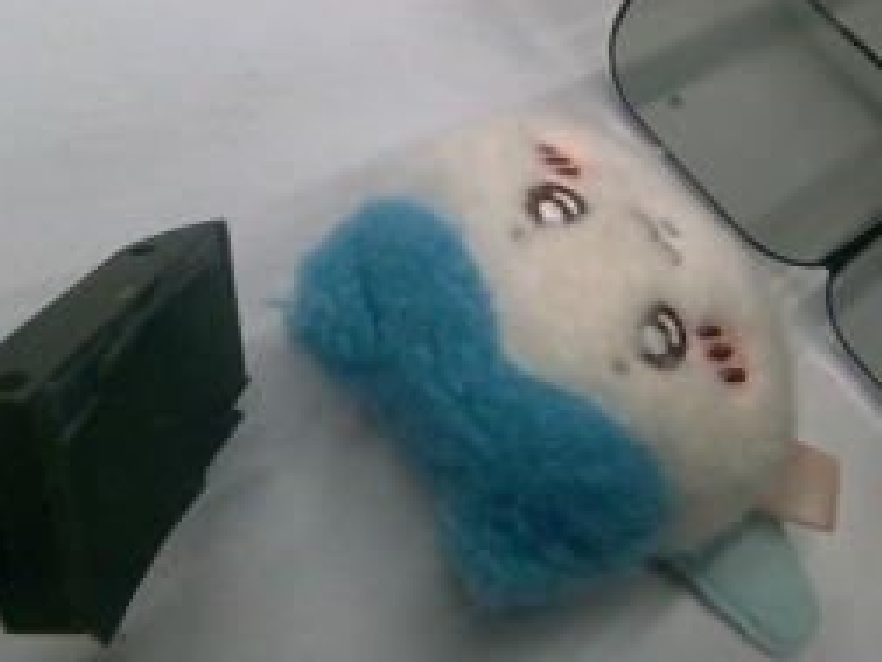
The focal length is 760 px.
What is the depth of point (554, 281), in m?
0.088
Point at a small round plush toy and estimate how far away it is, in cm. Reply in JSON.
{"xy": [568, 348], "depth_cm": 8.4}
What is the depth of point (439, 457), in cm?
8.2
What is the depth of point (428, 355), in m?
0.084
